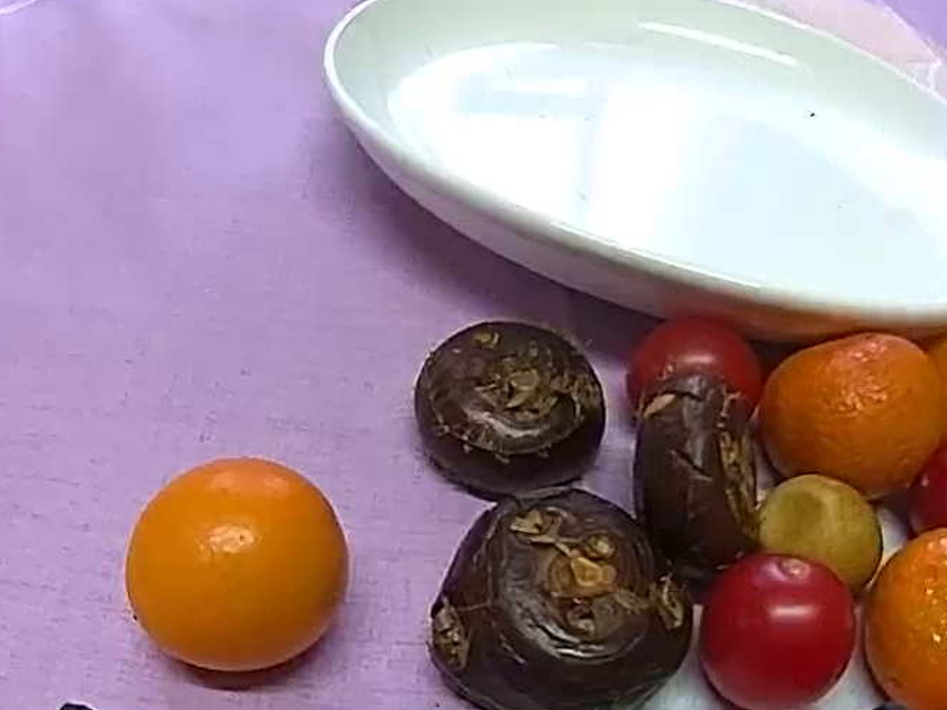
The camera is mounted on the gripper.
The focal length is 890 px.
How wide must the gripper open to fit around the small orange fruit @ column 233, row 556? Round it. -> About 4 centimeters, judging by the image.
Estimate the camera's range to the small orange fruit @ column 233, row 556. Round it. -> It's about 14 centimeters away.
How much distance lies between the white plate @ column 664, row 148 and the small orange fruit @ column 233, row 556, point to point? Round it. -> They're about 23 centimeters apart.
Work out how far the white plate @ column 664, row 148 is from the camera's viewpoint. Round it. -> 30 centimeters, roughly.
